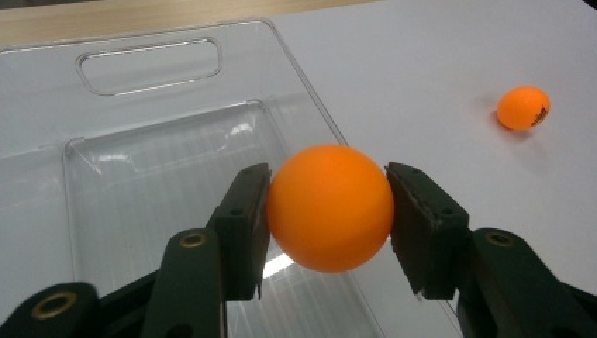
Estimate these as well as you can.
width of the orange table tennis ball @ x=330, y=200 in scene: 0.03 metres
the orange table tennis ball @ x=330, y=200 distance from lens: 0.07 metres
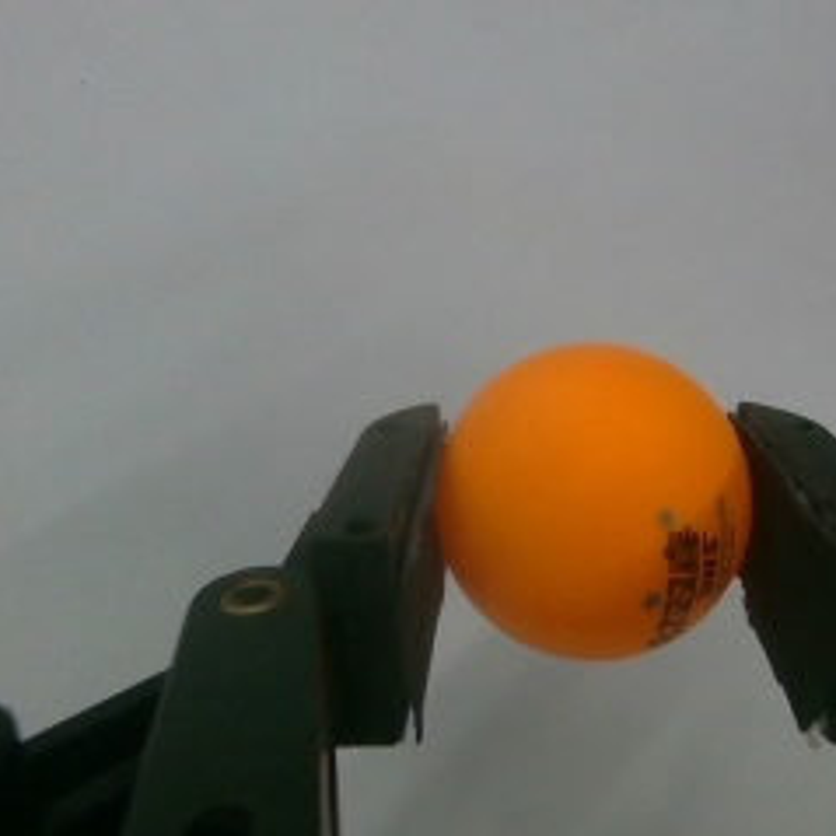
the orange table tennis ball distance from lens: 0.07 metres
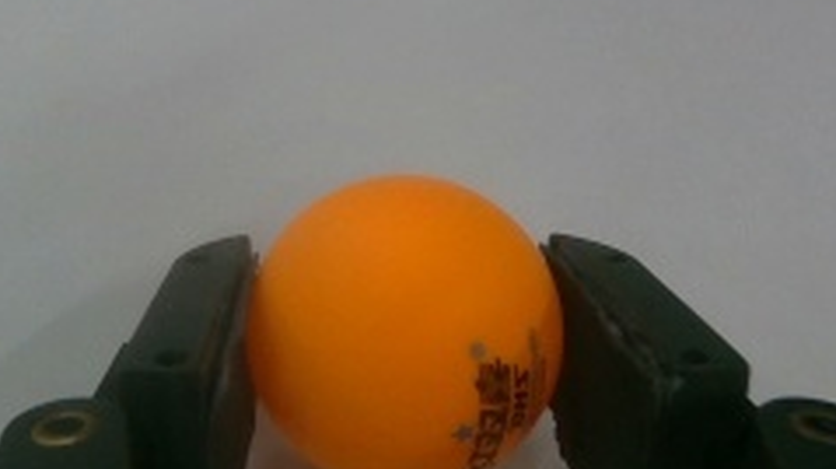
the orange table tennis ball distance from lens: 0.07 metres
